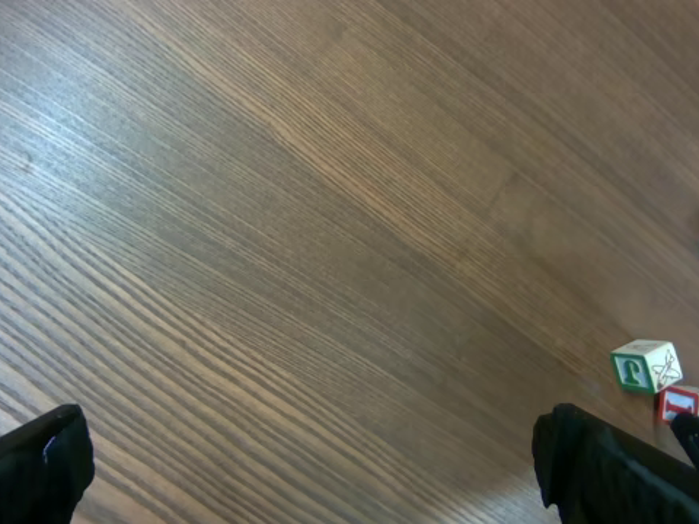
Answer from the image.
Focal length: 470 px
what's the forward distance to the airplane cube at [647, 366] from the fingertips along the tool axis
A) 205 millimeters
B) 579 millimeters
C) 410 millimeters
D) 290 millimeters
A)

Which way to the airplane cube at [647, 366] from the tool tip, left or right?
A) right
B) left
A)

